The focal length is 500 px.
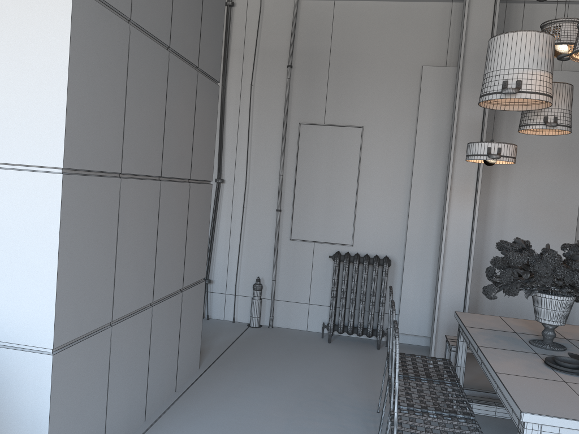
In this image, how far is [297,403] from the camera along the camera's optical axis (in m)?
3.79

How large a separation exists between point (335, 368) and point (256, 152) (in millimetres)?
2550

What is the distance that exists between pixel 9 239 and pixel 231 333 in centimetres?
339

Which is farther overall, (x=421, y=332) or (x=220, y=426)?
(x=421, y=332)

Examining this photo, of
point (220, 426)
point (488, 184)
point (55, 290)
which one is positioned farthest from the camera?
point (488, 184)

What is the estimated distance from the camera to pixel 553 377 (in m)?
2.45

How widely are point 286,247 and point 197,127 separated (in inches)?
91.9

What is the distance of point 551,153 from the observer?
506 centimetres

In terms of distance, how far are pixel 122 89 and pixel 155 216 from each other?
86cm

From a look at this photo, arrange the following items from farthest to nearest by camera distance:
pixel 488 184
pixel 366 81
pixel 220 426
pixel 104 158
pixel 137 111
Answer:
pixel 366 81
pixel 488 184
pixel 220 426
pixel 137 111
pixel 104 158

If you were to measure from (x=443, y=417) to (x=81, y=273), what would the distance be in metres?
2.00

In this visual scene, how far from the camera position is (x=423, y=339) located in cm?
553

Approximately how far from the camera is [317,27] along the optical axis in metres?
5.59

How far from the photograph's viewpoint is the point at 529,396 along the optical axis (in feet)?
7.13

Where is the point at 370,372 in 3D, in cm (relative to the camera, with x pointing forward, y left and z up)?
(456, -74, -142)

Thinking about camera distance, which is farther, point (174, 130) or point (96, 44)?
point (174, 130)

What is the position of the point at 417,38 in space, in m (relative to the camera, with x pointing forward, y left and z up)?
(5.40, -1.38, 1.93)

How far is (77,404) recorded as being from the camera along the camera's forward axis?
2.50 meters

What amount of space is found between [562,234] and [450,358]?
2083 millimetres

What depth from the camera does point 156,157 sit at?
10.3 feet

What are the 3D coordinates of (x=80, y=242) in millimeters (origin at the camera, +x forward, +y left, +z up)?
(2401, 1000, -120)

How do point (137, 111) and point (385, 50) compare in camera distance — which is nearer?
point (137, 111)

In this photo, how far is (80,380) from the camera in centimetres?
251
